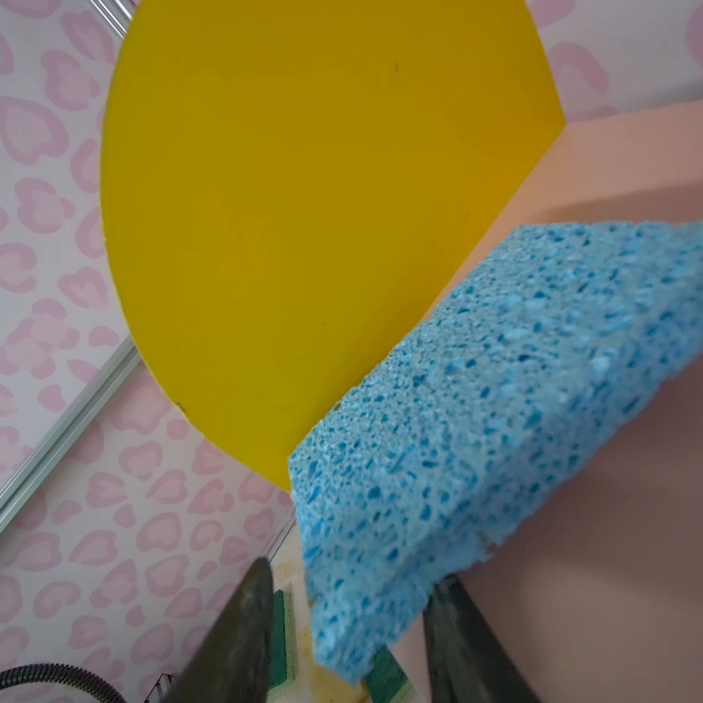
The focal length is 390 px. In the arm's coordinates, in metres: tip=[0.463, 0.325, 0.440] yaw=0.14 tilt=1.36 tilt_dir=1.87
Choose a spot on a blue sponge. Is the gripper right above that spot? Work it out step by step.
Blue sponge: pixel (477, 470)
Where the gripper would land: (403, 611)
Gap right in the picture: about 0.038 m
Gap up in the picture: about 0.014 m
Picture right, in the arm's axes = (cos(yaw), sin(yaw)) = (cos(0.14), sin(0.14)) = (0.990, 0.140)
Picture up, in the arm's axes = (-sin(yaw), cos(yaw)) = (-0.140, 0.990)
Move = gap right * picture right + gap up * picture up = 0.038 * (0.990, 0.140) + 0.014 * (-0.140, 0.990) = (0.036, 0.019) m
New position = tip + move = (0.463, 0.325) + (0.036, 0.019) = (0.499, 0.344) m
Length of the move = sqrt(0.036^2 + 0.019^2) = 0.041 m
Lined up (within 0.02 m)? 0.041 >= 0.02, so no
